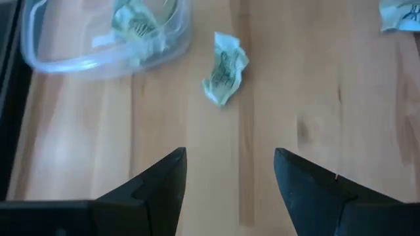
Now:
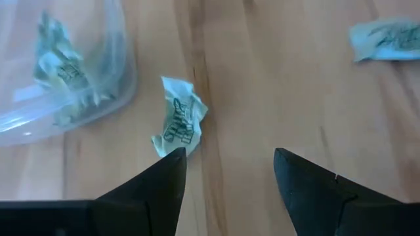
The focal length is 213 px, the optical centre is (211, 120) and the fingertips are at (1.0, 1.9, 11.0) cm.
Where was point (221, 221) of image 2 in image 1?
[250, 155]
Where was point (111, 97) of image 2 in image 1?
[171, 46]
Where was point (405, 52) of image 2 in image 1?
out of view
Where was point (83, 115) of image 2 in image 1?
[149, 60]
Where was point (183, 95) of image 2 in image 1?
[230, 48]
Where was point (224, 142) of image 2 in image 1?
[258, 89]
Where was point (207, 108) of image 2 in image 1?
[248, 60]
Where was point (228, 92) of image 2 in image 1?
[266, 49]
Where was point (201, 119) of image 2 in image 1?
[242, 69]
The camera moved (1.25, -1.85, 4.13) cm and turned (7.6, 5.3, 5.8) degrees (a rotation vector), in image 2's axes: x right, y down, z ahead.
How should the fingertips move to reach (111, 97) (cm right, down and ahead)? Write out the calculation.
In image 1: (171, 46)
Lens distortion: small
With the camera's turn undone = (171, 46) rotated by (-7.6, -5.3, -5.8) degrees = (146, 80)
Disparity in x = 146 - 111 = 35 px
Pixels from centre = 146 - 211 = -65 px
Depth = (focal length · move right - pixels from centre · move ahead) / disparity = (213 · 1.25 - (-65) · 4.13) / 35 = (266.25 - (-268.45)) / 35 = 534.7 / 35 = 15.3 cm
Right of the camera = (x - centre x) · depth / focal length = (111 - 211) · 15.3 / 213 = -7.2 cm
Down from the camera = (y - centre y) · depth / focal length = (97 - 120) · 15.3 / 213 = -1.7 cm
From the fingertips = (right, down, depth) - fingertips = (-7.2, -1.7, 15.3) - (1.0, 1.9, 11.0) = (-8.2, -3.6, 4.3) cm
Would closing now pinch that exact spot? no
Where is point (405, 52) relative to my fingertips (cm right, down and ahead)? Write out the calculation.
In image 1: out of view, so can't triangulate
Depth by eye ≈ 12.6 cm
Right of the camera = (x - centre x) · depth / focal length = (405 - 211) · 12.6 / 213 = 11.5 cm
Down from the camera = (y - centre y) · depth / focal length = (52 - 120) · 12.6 / 213 = -4.0 cm
From the fingertips = (right, down, depth) - fingertips = (11.5, -4.0, 12.6) - (1.0, 1.9, 11.0) = (10.5, -5.9, 1.6) cm
Would closing now pinch that exact spot? no
